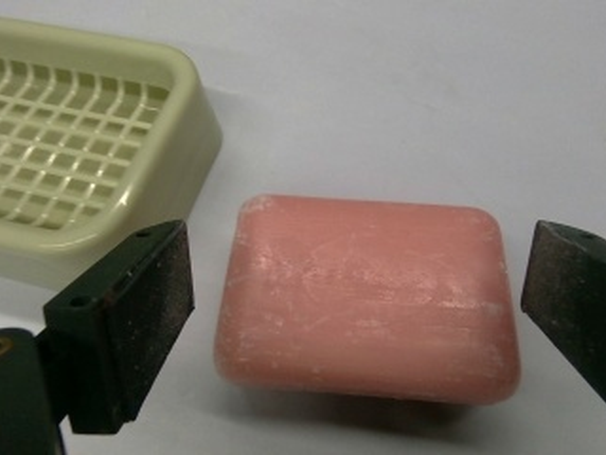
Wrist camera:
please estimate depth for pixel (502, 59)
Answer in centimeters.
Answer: 18.4
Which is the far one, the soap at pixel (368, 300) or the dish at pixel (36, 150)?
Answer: dish
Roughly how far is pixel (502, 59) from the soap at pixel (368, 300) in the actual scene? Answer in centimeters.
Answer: 14.6
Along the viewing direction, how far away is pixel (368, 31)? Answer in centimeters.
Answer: 19.6
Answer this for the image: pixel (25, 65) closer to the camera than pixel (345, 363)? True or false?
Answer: false
